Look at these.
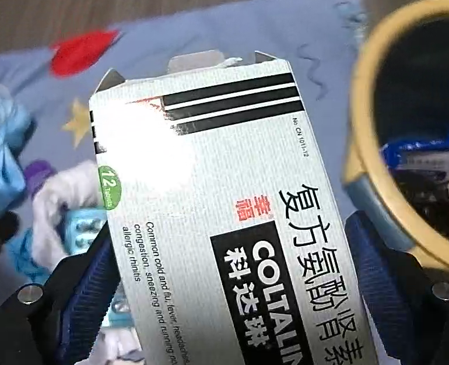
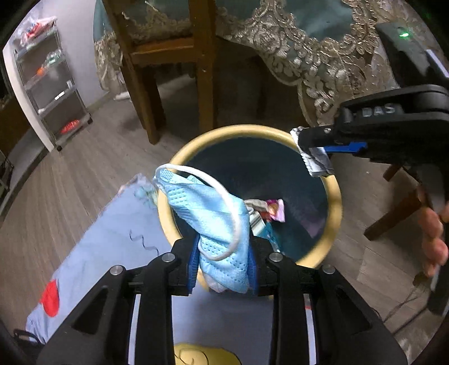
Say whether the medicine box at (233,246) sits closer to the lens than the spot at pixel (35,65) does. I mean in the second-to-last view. Yes
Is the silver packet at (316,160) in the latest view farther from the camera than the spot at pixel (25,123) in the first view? No
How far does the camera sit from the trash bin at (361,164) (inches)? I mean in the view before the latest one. 9.5 in
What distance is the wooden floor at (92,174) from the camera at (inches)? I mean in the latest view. 24.5 in
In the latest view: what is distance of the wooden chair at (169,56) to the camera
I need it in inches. 12.7 in
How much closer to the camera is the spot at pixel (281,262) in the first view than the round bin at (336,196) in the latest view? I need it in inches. 4.2 in
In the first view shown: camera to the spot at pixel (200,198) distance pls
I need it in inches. 4.1 in
